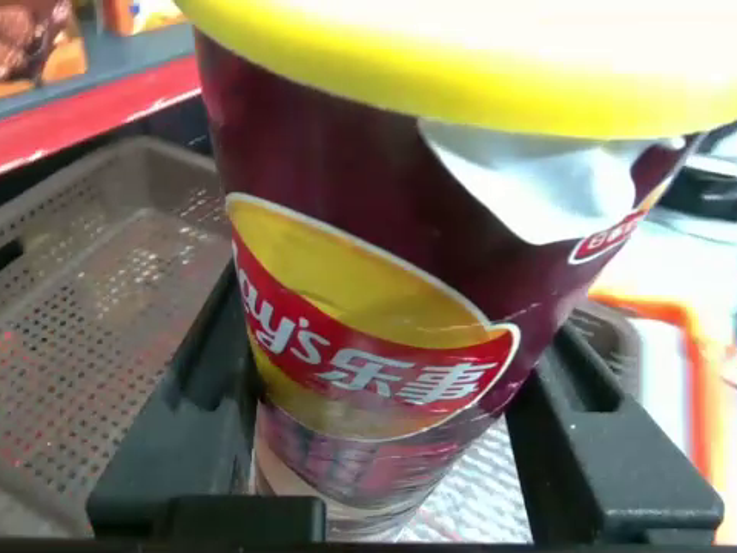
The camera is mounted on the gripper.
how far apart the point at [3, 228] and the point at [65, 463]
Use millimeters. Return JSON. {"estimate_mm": 212}
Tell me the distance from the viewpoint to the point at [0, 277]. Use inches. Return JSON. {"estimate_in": 16.9}
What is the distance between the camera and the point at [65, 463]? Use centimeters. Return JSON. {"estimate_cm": 36.6}
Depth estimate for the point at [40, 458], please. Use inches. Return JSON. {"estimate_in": 14.4}
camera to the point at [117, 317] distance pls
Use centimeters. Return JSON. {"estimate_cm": 46.3}
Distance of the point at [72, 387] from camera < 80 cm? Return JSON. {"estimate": true}
